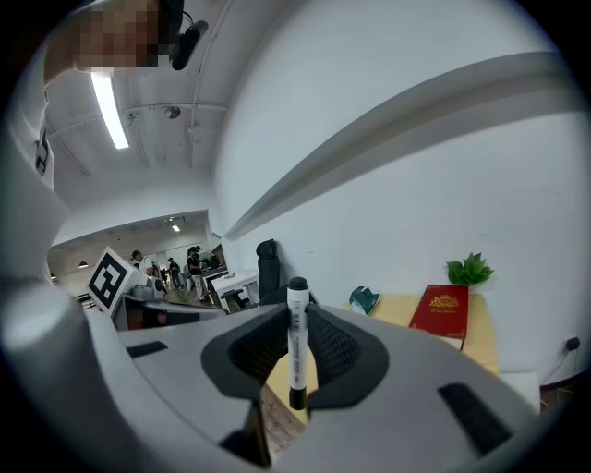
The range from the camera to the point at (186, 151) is 212.4 cm.
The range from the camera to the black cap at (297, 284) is 10.7 cm.
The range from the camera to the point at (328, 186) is 75.1 cm.
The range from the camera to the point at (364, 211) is 62.8 cm.
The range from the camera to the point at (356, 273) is 72.8 cm.
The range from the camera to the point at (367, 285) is 68.6 cm.
